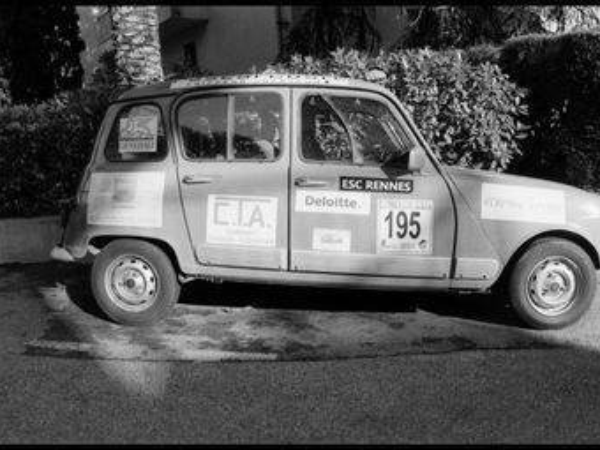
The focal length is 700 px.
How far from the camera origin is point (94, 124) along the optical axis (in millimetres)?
7646

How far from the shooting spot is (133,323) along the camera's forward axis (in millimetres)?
5439

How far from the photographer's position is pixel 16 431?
146 inches

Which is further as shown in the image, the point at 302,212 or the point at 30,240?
the point at 30,240

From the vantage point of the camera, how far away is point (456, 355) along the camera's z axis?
4623 millimetres

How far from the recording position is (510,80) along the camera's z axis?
7.55m

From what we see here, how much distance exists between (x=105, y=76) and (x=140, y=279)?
587 centimetres

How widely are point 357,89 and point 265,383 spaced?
218 cm

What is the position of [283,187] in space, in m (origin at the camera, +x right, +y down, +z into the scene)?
(-0.11, -0.26, 5.02)

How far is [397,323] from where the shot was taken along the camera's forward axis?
533 centimetres

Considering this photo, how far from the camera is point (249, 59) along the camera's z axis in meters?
16.7

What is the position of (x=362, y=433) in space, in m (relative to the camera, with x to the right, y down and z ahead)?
(0.32, 1.05, 3.52)

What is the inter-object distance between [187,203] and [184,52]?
15999 millimetres

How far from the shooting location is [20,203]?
7.86m

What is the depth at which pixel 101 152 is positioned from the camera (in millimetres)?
5511

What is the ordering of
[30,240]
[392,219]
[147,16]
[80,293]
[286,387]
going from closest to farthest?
[286,387] < [392,219] < [80,293] < [30,240] < [147,16]

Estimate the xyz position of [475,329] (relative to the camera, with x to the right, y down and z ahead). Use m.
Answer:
(1.32, 0.79, 5.17)

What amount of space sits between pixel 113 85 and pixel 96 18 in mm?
12564

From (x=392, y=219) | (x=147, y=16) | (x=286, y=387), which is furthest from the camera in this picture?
(x=147, y=16)

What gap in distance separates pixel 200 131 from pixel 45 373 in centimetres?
191

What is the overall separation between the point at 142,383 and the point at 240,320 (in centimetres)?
135

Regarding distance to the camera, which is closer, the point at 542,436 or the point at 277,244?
the point at 542,436

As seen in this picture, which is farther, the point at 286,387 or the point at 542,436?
the point at 286,387
